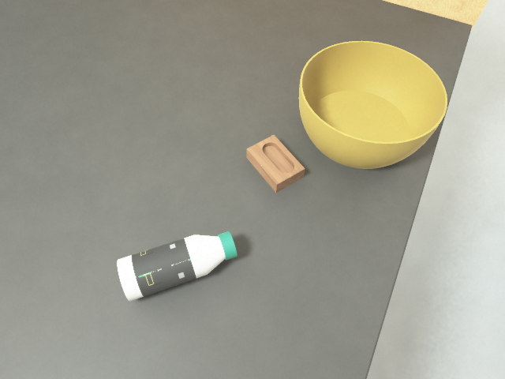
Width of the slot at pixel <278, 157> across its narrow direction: 2.3cm
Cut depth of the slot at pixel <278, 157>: 0.7cm
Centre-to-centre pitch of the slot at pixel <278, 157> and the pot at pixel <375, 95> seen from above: 14.1cm
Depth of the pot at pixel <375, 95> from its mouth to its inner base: 7.5cm
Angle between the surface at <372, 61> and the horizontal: 82 degrees
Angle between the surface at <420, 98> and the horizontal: 76 degrees
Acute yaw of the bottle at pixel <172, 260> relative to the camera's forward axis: 68 degrees
